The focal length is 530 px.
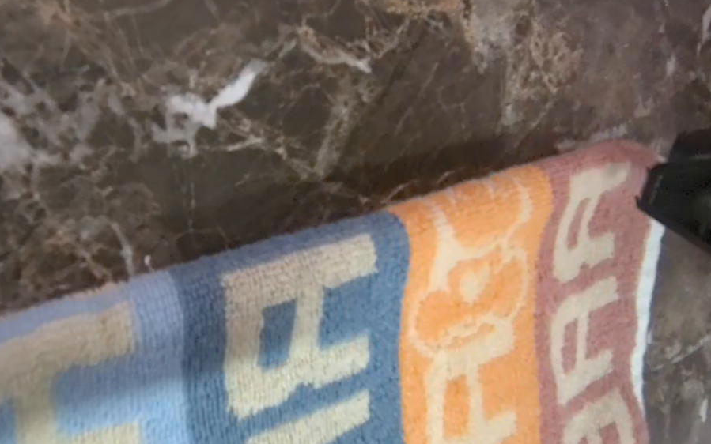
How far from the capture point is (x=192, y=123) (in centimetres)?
11.5

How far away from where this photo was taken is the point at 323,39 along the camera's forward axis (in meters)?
0.14

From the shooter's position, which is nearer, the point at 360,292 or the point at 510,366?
the point at 360,292

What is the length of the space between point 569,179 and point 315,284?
0.350 feet

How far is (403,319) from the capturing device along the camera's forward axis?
0.495ft

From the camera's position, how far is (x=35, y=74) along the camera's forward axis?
9.1 centimetres

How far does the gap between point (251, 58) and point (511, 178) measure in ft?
0.30

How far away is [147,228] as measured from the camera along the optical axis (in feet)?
0.36

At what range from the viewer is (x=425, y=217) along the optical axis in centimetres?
15.2

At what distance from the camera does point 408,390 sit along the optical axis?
156mm

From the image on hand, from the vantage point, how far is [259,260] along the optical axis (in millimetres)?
116

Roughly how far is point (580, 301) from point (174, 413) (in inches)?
6.16

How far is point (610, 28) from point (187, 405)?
205 millimetres

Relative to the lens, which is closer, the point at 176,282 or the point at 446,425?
the point at 176,282

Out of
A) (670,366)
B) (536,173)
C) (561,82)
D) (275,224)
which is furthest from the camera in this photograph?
(670,366)

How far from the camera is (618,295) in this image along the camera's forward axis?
0.23 m

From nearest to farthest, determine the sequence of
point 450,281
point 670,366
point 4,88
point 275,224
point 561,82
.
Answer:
point 4,88
point 275,224
point 450,281
point 561,82
point 670,366

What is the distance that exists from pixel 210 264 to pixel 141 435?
0.118 feet

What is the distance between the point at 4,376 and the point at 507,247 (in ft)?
0.47

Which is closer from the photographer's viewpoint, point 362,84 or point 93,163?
point 93,163

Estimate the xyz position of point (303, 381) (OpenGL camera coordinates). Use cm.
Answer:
(-1.3, -3.6, -12.9)

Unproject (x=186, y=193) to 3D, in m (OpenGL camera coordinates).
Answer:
(-0.038, 0.006, -0.115)

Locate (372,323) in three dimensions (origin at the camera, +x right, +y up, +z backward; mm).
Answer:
(3, -24, -143)
